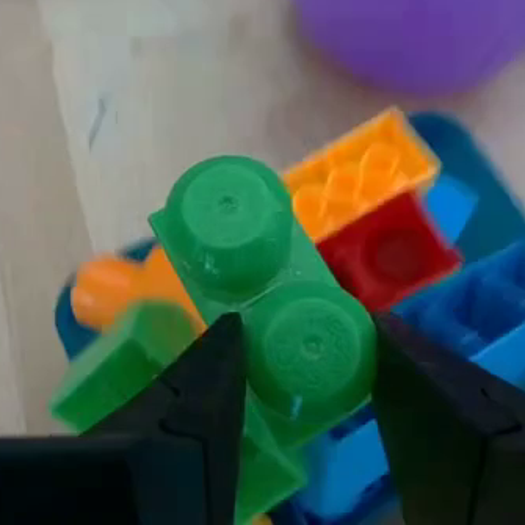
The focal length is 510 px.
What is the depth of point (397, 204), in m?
0.187
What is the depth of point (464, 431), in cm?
6.2
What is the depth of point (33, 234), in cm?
26.8
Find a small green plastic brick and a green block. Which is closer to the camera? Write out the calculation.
Small green plastic brick: pixel (115, 369), depth ≈ 13.2 cm
Green block: pixel (240, 248), depth ≈ 10.1 cm
Compare the depths: 10.1 < 13.2
Closer: green block
